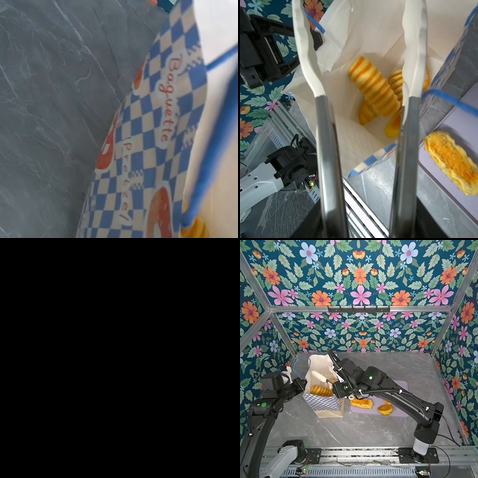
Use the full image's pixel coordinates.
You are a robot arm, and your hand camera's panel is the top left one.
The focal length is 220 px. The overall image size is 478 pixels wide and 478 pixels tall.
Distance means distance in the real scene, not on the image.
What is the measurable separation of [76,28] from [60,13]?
0.112 feet

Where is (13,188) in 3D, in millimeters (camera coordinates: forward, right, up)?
(313, -122, -80)

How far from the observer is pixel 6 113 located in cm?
34.2

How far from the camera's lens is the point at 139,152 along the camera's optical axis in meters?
0.13

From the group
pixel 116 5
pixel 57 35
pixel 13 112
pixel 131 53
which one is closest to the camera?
pixel 13 112

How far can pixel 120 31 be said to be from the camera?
1.496 ft

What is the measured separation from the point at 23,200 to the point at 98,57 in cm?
23.8

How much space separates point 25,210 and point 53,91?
158 millimetres

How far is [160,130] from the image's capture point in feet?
0.38

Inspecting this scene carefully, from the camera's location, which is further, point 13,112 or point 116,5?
point 116,5

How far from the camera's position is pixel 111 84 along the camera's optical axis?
40.7cm

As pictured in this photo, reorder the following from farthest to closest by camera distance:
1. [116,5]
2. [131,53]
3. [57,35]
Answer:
1. [116,5]
2. [131,53]
3. [57,35]

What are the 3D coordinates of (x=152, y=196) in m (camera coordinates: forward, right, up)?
(0.107, 0.017, -0.036)

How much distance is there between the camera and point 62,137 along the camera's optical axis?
13.81 inches

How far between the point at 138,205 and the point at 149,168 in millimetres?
20

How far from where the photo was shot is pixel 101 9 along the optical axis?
45.9cm

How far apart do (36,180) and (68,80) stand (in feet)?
0.49

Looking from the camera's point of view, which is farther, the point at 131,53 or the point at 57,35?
the point at 131,53

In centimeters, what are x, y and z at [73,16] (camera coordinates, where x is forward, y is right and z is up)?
(43.2, -7.3, 17.0)

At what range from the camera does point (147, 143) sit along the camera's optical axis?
4.86 inches

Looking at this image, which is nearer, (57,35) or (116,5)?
(57,35)

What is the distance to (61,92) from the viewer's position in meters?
0.37

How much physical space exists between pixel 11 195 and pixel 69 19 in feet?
0.92
